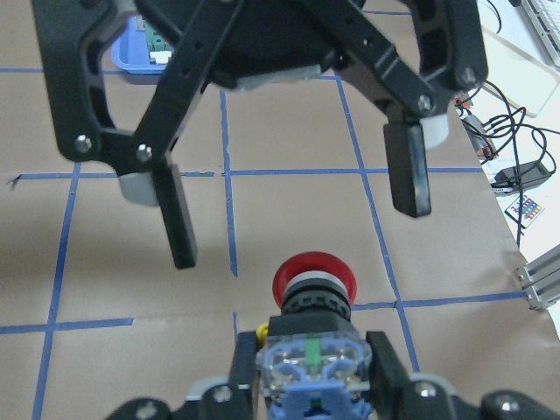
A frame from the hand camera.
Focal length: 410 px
> Find the depth of pixel [543, 325].
0.610 m, roughly.
> Which lies at the greater depth: pixel [259, 19] or pixel [238, 276]?
Pixel [238, 276] lies farther out.
> Work out whether pixel [399, 176] or pixel [63, 180] is the more distant one.
Pixel [63, 180] lies farther out.
> Give me the range from the camera to pixel [169, 354].
0.522 m.
